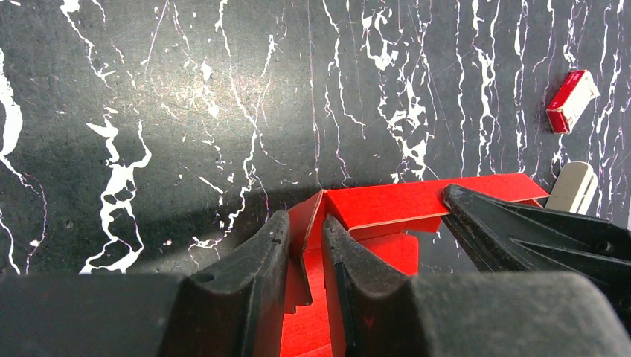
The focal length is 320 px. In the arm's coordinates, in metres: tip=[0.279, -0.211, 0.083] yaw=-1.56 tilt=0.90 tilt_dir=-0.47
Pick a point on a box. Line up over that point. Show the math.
Box: at (577, 93)
Where the gripper would land: (304, 219)
Error right in the picture ≈ 0.382 m
Error up in the picture ≈ 0.097 m
Picture right, in the arm's axes = (cos(yaw), sin(yaw)) = (cos(-1.56), sin(-1.56)) = (0.011, -1.000)
Picture up, in the arm's axes = (-sin(yaw), cos(yaw)) = (1.000, 0.011)
Move = error right × picture right + error up × picture up = 0.382 × (0.011, -1.000) + 0.097 × (1.000, 0.011) = (0.101, -0.381) m
New position = tip + move = (0.279, -0.211) + (0.101, -0.381) = (0.380, -0.592) m
Length of the move = √(0.101² + (-0.381)²) = 0.394 m
Lined up before moving (within 0.02 m)? 0.394 ≥ 0.02, so no
